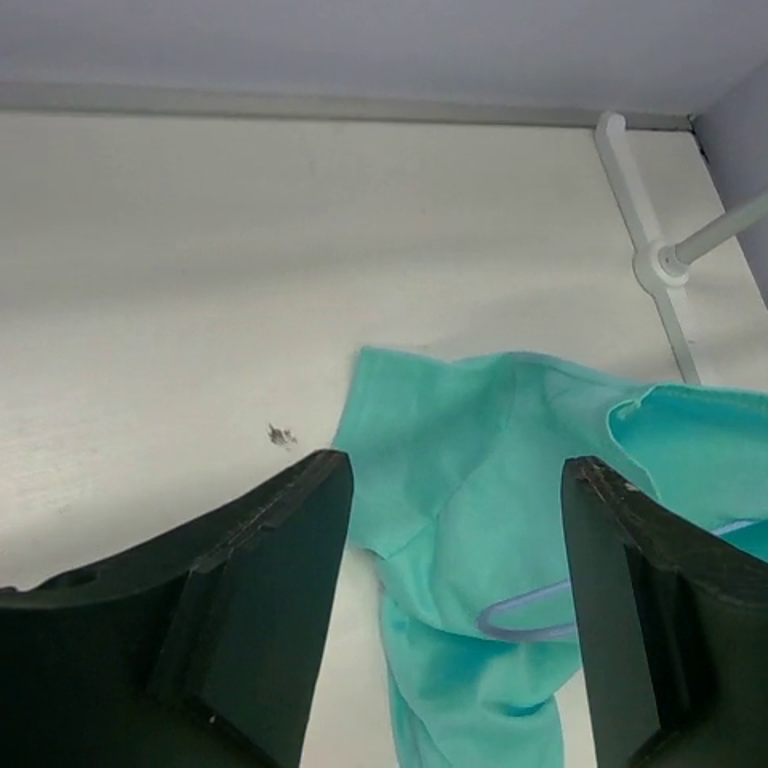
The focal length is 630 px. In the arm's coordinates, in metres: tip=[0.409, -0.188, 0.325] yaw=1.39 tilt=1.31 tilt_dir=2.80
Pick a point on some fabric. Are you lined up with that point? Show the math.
Fabric: at (460, 447)
Spot straight below the gripper: (225, 576)
Gap right in the picture ≈ 0.137 m
Gap up in the picture ≈ 0.093 m
Picture right, in the arm's axes = (cos(yaw), sin(yaw)) = (cos(1.39), sin(1.39)) = (0.180, 0.984)
Picture up, in the arm's axes = (-sin(yaw), cos(yaw)) = (-0.984, 0.180)
Move = gap right * picture right + gap up * picture up = 0.137 * (0.180, 0.984) + 0.093 * (-0.984, 0.180) = (-0.067, 0.152) m
Goal = tip + move = (0.409, -0.188) + (-0.067, 0.152) = (0.342, -0.036) m
Length of the move = sqrt((-0.067)^2 + 0.152^2) = 0.166 m
Lined up (within 0.02 m)? 0.166 >= 0.02, so no
